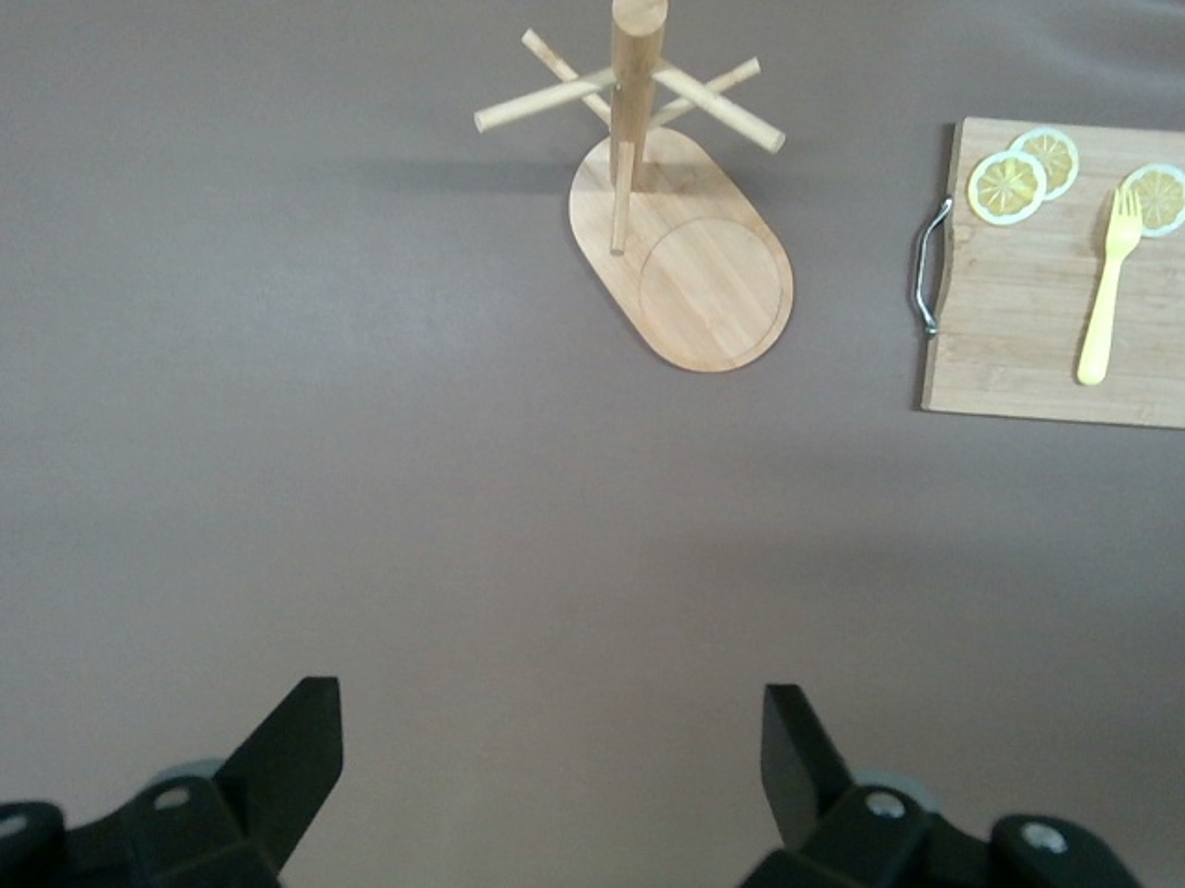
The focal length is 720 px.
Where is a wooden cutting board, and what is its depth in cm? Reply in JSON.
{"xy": [1019, 282], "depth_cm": 59.0}
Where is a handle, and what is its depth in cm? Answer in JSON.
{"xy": [1097, 346], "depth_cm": 59.0}
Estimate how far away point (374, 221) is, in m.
0.604
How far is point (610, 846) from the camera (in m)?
0.670
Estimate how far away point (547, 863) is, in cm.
67.3
